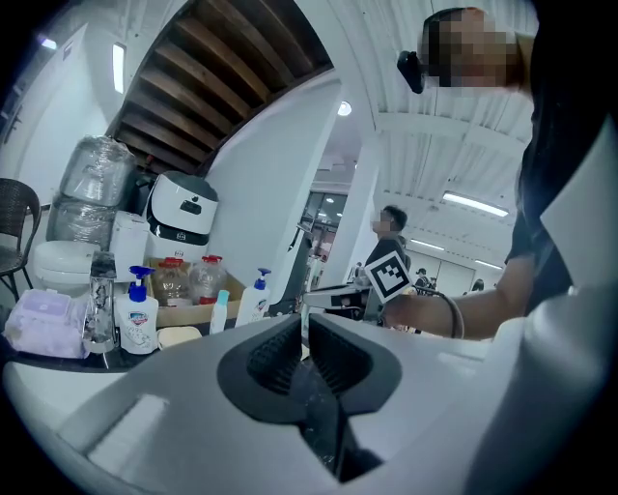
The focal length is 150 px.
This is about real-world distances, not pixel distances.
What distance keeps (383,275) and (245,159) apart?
1594 millimetres

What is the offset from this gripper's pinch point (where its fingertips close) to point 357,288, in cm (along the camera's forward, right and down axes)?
(13.2, 8.0, 2.2)

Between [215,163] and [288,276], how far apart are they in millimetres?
1833

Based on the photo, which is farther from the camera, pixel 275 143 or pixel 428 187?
pixel 428 187

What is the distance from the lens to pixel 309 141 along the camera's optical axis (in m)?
0.923

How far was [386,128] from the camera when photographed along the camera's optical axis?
49.95 inches

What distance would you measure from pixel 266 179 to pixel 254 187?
13.5 cm

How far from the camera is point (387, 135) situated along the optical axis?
1548mm

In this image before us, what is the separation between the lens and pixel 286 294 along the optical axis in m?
1.423

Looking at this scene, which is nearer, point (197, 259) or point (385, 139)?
point (197, 259)

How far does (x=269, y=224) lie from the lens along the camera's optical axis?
3.032 feet

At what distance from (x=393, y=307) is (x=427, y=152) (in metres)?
2.388

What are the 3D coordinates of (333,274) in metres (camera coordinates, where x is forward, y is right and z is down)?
(1.530, 0.281, 0.309)

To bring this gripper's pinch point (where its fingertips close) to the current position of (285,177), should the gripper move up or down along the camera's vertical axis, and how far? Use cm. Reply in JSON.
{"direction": "up", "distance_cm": 52.3}

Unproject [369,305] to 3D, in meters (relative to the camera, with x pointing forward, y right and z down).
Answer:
(0.222, 0.103, 0.101)

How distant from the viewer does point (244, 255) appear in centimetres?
98.6

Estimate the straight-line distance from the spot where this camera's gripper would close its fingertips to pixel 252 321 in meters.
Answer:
0.327

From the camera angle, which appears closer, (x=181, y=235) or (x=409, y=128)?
(x=181, y=235)

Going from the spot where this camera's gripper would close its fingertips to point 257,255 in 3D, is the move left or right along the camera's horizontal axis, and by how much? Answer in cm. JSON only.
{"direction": "left", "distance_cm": 33.6}

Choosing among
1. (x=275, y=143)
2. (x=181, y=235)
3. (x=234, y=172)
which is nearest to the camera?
(x=181, y=235)

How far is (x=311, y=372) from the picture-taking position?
29.6cm

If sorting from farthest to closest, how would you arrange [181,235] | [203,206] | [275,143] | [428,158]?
[428,158], [275,143], [203,206], [181,235]

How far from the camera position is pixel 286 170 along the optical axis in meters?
0.962

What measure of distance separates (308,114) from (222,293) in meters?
1.433

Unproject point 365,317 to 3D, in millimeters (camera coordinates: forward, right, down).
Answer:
(223, 98, 123)

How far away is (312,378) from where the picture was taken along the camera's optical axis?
0.277 m

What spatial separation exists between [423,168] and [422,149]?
41.0 cm
